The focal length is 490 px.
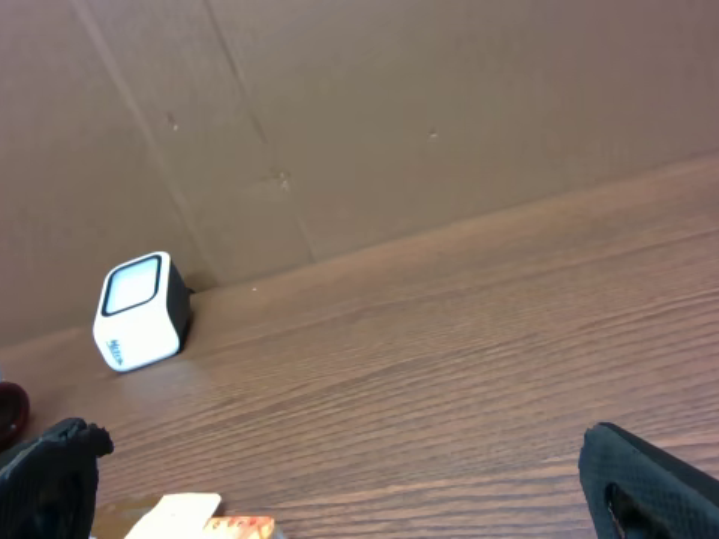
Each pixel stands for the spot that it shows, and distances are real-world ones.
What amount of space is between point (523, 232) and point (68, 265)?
621mm

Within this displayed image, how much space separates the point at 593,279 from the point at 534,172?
0.682ft

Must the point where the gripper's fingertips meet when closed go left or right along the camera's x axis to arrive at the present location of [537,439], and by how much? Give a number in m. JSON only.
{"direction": "right", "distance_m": 0.111}

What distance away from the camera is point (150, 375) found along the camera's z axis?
0.527m

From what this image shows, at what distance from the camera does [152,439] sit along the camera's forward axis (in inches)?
16.71

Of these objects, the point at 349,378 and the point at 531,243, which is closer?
the point at 349,378

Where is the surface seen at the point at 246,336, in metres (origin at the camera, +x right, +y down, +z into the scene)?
(-0.125, 0.073, 0.535)

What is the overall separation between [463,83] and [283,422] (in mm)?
408

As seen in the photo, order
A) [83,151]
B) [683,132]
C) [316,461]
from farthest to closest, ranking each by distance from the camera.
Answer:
[83,151] > [683,132] > [316,461]

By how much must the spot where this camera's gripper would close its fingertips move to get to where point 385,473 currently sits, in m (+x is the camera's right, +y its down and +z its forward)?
(0.019, 0.097, 0.218)

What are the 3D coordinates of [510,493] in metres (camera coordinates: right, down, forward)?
(0.085, 0.126, 0.274)

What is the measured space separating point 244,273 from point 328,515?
1.410 feet

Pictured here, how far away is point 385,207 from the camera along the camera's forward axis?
2.032 feet

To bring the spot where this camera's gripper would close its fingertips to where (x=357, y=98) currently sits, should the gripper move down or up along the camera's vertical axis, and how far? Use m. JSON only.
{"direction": "up", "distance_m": 0.232}

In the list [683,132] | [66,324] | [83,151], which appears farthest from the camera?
[66,324]

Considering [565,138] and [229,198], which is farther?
[229,198]

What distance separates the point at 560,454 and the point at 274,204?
45.3 centimetres

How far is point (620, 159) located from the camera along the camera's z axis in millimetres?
573

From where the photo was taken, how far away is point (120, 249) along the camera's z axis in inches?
26.42

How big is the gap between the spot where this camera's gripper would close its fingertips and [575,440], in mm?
245

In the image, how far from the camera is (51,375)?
613 millimetres

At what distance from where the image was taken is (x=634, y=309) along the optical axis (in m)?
0.372

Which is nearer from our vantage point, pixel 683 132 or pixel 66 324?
pixel 683 132

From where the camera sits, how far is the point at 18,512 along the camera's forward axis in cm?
6.9

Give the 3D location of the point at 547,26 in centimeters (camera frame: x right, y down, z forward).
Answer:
(19.9, -25.8, 51.3)

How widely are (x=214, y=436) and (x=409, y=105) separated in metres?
0.405

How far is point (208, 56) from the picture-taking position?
54.6 cm
